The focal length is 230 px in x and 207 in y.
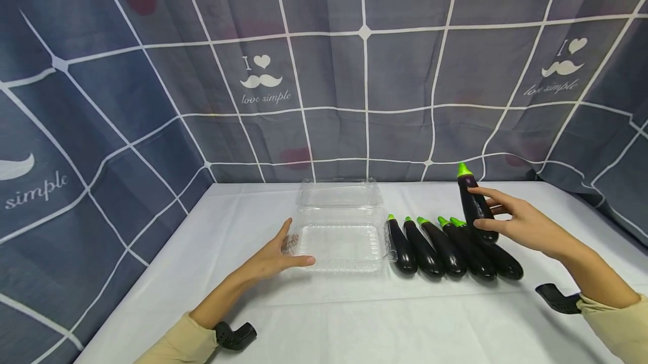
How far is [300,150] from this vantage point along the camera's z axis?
64.0 cm

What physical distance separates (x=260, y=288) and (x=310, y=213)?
21.6 cm

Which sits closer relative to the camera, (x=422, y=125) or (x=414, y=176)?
(x=422, y=125)

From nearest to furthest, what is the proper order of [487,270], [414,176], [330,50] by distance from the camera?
[487,270], [330,50], [414,176]

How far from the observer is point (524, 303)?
1.282 ft

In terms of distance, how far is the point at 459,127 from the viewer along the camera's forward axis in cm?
57.1

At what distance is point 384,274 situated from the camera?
1.457 ft

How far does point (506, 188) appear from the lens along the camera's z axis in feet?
2.01

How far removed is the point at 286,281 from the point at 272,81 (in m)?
0.46

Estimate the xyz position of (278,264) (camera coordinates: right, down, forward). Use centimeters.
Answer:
(-7.9, 15.1, 38.5)

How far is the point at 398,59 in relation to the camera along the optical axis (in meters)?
0.46

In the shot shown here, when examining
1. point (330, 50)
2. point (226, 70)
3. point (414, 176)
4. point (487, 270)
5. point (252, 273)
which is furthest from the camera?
point (414, 176)

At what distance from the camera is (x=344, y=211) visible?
0.59m

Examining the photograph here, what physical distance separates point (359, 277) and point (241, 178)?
47.6 cm

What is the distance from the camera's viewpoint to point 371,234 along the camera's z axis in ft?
1.72

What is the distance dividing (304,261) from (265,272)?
67 millimetres

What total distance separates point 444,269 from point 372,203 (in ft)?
0.79

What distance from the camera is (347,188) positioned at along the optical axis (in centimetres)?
64.7

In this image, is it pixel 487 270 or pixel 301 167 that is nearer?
pixel 487 270

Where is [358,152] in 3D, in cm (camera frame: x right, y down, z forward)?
(8.7, -8.9, 63.3)

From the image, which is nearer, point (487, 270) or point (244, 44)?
point (487, 270)

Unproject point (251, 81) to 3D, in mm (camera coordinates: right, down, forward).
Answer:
(-165, -245, 515)

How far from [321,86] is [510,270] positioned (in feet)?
1.77
